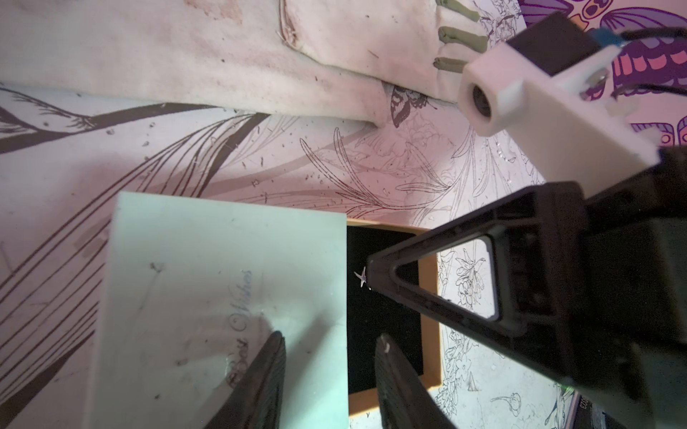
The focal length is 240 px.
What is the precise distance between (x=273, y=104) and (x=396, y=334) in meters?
0.15

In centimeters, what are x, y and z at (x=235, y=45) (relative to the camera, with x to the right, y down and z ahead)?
(-5.2, -8.4, 13.1)

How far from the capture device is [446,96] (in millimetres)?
235

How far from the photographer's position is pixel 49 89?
99mm

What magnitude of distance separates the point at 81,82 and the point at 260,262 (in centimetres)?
10.3

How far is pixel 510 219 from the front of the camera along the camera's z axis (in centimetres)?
10.0

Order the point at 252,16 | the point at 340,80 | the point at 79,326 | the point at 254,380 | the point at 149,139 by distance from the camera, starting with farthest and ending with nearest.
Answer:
1. the point at 340,80
2. the point at 252,16
3. the point at 149,139
4. the point at 79,326
5. the point at 254,380

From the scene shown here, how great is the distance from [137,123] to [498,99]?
17.0 centimetres

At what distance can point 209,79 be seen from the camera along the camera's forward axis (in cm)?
12.1

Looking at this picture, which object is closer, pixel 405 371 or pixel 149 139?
pixel 405 371

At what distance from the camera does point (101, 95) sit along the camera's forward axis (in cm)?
10.4

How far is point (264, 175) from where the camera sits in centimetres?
14.0

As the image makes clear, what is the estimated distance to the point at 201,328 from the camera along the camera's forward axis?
8.5cm

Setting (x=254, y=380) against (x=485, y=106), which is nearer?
(x=254, y=380)

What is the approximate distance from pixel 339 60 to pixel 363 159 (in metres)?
0.07

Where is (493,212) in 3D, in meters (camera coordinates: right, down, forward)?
(0.069, 0.001, 0.102)

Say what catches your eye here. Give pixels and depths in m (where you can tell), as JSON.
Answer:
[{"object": "jewelry box", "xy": [223, 297], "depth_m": 0.090}, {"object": "small silver star earring", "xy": [360, 276]}]

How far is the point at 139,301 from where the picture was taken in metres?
0.08
